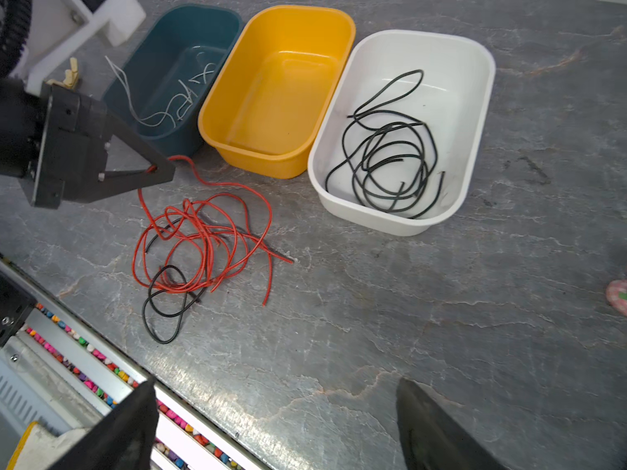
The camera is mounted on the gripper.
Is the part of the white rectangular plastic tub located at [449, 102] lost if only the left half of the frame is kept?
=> yes
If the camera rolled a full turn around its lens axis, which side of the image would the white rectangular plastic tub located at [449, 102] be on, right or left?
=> right
